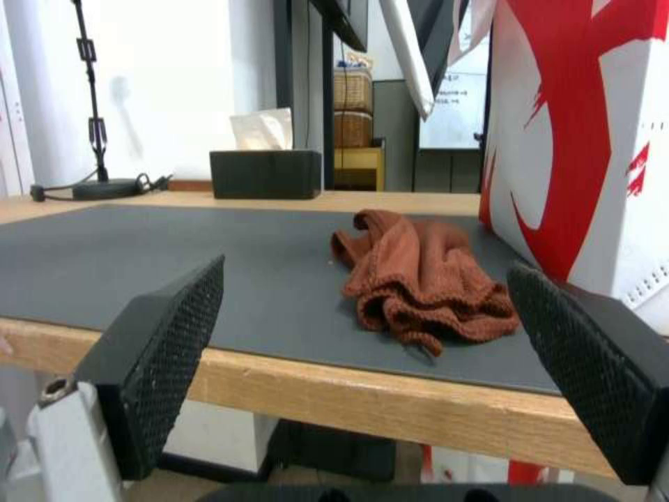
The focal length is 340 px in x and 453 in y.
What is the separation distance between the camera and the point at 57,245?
1.367 feet

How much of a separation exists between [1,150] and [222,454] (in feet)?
2.902

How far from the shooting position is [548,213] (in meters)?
0.279

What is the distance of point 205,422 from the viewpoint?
1110 mm

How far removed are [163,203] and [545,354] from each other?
2.427 feet

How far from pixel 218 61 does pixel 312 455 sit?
954 mm

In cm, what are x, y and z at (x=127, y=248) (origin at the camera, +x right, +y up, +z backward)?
(-24.7, 0.4, -40.1)

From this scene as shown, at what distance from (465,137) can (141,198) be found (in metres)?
1.939

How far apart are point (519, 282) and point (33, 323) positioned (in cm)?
30.1

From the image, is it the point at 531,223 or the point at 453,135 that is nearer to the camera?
the point at 531,223

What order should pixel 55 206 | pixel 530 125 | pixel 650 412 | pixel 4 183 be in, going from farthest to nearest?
pixel 4 183 → pixel 55 206 → pixel 530 125 → pixel 650 412

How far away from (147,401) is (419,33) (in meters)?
0.963

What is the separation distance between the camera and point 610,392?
0.079 metres

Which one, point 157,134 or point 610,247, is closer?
point 610,247

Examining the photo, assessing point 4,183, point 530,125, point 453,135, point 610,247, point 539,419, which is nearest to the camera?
point 539,419

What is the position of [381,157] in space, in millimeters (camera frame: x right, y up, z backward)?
(332, 518, -2440)

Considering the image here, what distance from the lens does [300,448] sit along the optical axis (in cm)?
117.5

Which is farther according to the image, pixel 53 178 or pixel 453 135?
pixel 453 135

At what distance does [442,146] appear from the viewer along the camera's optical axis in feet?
7.229

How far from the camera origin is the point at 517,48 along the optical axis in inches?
12.74

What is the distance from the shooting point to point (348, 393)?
0.180 meters

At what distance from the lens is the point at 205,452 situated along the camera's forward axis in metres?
1.131

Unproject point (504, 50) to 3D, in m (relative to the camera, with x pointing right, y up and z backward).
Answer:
(0.177, 0.160, -0.353)
